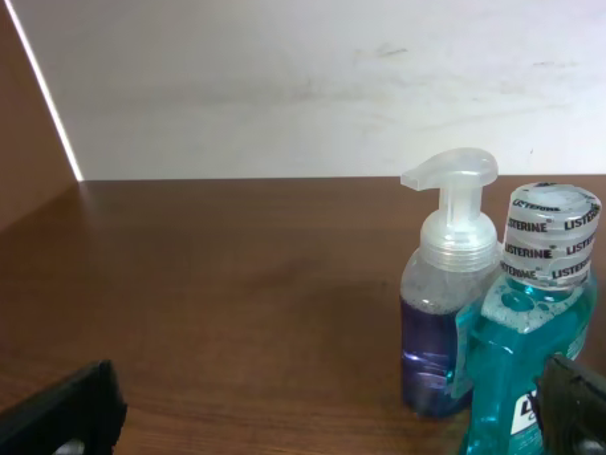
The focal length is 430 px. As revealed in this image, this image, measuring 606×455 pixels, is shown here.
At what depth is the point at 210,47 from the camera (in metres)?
0.587

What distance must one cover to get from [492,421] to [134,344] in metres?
0.302

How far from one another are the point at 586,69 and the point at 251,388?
0.519 metres

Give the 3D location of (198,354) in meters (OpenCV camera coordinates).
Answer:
(-0.085, 0.104, 0.357)

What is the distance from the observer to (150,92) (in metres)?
0.646

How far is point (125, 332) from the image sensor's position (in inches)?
15.51

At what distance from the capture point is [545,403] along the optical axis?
0.290 feet

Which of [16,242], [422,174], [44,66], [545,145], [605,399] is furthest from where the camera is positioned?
[44,66]

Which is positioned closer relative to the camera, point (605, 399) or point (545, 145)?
point (605, 399)

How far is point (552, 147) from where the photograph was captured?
547 millimetres

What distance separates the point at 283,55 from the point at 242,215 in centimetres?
21.8

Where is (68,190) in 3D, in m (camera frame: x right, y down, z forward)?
(-0.384, -0.061, 0.732)

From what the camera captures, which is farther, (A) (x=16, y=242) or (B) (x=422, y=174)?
(A) (x=16, y=242)

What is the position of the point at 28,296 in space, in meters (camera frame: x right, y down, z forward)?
(-0.287, 0.072, 0.468)

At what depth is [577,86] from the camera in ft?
1.654

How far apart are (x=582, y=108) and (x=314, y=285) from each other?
409 mm

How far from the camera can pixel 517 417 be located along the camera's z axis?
173 millimetres

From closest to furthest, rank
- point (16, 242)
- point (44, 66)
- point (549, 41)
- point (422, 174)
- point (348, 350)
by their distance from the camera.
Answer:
1. point (422, 174)
2. point (348, 350)
3. point (549, 41)
4. point (16, 242)
5. point (44, 66)

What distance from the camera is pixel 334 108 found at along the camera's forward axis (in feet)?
1.931

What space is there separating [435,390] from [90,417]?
0.225 m

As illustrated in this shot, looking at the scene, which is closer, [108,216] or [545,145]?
[545,145]

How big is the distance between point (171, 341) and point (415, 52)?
43.3 cm

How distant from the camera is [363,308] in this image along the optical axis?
380 millimetres
